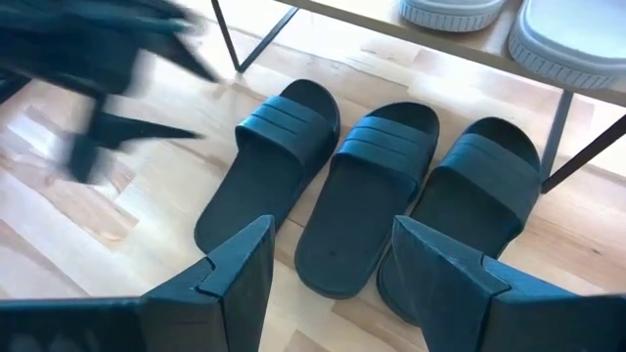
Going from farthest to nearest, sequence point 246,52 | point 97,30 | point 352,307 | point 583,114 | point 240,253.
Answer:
1. point 246,52
2. point 583,114
3. point 352,307
4. point 97,30
5. point 240,253

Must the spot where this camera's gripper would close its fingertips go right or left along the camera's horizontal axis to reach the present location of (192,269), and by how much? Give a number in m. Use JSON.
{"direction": "left", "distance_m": 0.035}

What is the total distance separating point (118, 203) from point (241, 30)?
1.026 ft

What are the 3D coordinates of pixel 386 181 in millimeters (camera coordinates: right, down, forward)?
(76, 6, 322)

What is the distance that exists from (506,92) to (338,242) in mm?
294

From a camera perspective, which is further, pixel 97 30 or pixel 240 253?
pixel 97 30

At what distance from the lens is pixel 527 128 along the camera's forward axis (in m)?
0.373

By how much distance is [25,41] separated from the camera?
0.620 ft

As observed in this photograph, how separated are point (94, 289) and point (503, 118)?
1.647ft

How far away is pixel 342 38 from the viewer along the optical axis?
470 mm

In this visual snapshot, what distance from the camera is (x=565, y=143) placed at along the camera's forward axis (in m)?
0.359

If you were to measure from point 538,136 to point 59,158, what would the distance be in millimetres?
604

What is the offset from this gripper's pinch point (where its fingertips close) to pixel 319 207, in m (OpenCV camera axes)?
(-0.002, 0.014, 0.213)

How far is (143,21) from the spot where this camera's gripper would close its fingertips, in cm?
17.7

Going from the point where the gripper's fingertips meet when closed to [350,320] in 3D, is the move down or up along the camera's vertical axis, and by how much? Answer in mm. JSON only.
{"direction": "down", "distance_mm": 118}

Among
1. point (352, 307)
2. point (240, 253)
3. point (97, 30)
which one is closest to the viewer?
point (240, 253)

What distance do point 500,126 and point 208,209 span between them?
0.328 metres

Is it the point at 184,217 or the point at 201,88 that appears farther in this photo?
the point at 201,88

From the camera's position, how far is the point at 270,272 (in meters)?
0.095

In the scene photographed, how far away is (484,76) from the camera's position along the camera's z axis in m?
0.414

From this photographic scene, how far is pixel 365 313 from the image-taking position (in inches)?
11.79

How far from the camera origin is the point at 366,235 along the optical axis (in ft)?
1.005

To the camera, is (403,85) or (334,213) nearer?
(334,213)

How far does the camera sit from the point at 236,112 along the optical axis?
42.4cm

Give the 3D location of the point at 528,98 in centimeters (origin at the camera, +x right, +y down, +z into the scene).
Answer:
(27.1, -9.6, 39.3)

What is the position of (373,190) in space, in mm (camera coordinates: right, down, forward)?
(63, 15, 323)

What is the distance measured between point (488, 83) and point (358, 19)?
0.750 feet
